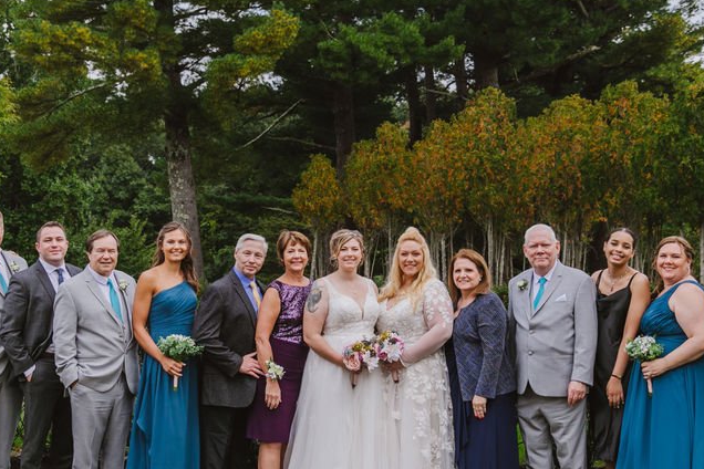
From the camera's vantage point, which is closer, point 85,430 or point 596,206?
point 85,430

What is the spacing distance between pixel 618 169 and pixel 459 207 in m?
4.36

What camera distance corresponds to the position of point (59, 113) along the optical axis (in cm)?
2163

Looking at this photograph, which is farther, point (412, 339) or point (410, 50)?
point (410, 50)

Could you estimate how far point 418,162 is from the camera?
74.2 ft

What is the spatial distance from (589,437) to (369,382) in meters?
2.28

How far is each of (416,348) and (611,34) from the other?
2309 cm

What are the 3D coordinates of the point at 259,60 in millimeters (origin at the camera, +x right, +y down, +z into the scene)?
(-2074, -3902, 19263)

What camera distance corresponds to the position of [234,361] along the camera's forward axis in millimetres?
6245

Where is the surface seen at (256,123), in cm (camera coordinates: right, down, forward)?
(-361, -419, 3237)

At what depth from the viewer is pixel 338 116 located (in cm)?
2571

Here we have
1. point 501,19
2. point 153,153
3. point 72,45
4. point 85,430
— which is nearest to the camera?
point 85,430

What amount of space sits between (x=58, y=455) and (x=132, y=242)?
23.3 m

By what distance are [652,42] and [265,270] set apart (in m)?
14.2

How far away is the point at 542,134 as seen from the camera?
20.6m

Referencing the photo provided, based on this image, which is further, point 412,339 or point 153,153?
point 153,153

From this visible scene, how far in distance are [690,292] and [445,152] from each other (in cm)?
1611

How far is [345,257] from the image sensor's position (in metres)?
6.31

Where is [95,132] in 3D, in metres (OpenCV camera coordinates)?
(-6.76, -2.70, 22.53)

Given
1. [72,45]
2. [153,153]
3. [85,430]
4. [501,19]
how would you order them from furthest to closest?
[153,153]
[501,19]
[72,45]
[85,430]

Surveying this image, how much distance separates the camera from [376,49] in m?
20.8

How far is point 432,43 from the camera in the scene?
2287cm

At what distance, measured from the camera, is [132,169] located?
3936 cm
